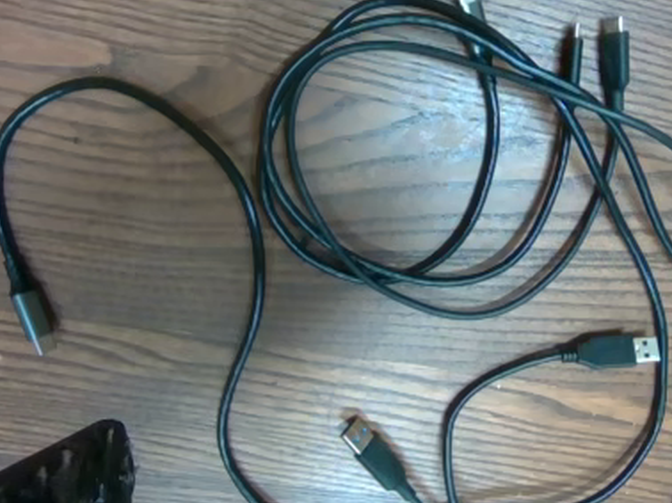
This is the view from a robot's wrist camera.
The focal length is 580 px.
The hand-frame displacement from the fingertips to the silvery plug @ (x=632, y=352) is 4 inches right, 4 inches down and 7 inches forward.
